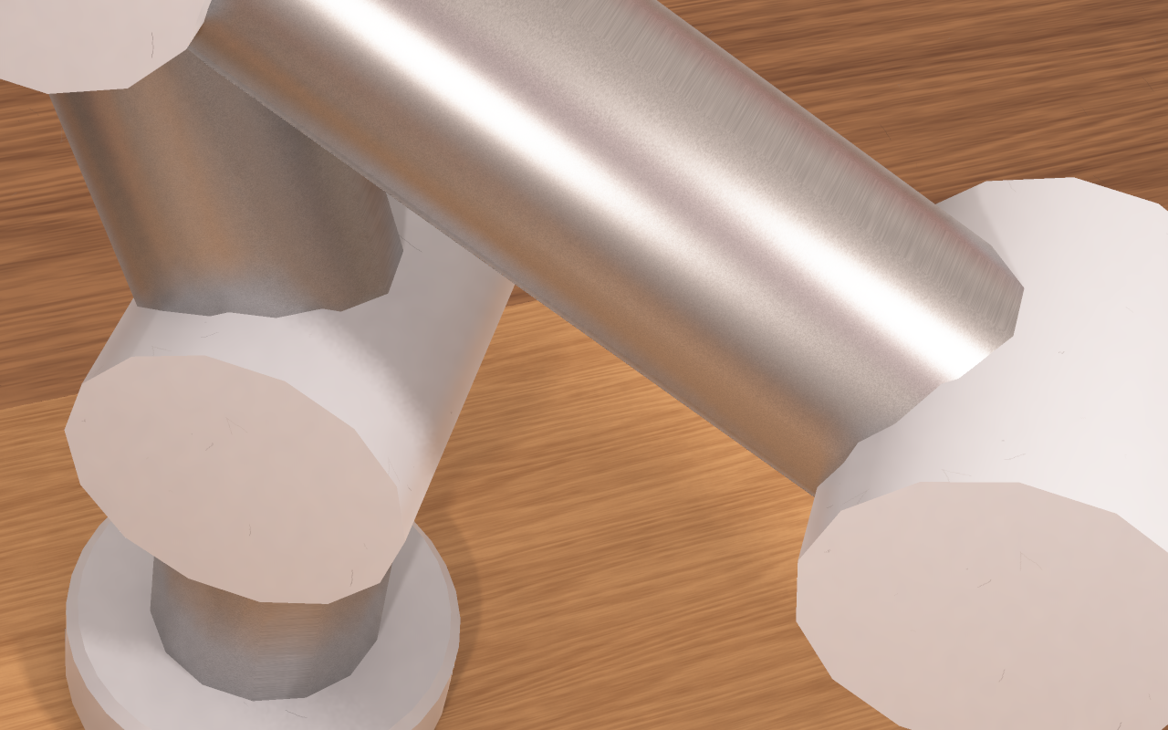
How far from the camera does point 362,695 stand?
0.797m

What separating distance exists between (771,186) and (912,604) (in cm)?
11.3

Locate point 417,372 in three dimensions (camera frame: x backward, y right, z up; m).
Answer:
(-0.677, -0.050, -0.002)

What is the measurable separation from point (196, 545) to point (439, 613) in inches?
5.71

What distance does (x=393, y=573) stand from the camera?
0.835 meters

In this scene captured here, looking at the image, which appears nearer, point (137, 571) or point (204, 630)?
point (204, 630)

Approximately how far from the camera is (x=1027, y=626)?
57.5cm

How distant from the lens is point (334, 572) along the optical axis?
69.4cm

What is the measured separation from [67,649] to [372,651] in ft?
0.351

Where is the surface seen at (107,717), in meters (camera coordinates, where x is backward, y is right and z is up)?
(-0.780, -0.164, -0.121)

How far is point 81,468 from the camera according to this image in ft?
2.269

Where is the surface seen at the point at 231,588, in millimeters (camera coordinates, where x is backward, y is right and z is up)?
(-714, -111, -70)

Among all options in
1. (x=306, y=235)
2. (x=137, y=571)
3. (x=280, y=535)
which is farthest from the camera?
(x=137, y=571)

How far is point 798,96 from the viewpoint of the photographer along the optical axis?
91.34 inches

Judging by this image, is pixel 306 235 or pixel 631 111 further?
pixel 306 235

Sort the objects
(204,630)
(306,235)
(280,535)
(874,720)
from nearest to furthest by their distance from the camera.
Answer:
(306,235) < (280,535) < (204,630) < (874,720)

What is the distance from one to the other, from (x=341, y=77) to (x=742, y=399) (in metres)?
0.131

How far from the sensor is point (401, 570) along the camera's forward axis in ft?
2.745

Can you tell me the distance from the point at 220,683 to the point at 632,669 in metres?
0.167

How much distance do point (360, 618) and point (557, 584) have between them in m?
0.131

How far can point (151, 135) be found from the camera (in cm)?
61.1

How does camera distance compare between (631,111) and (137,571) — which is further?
(137,571)

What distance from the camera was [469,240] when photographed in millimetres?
588
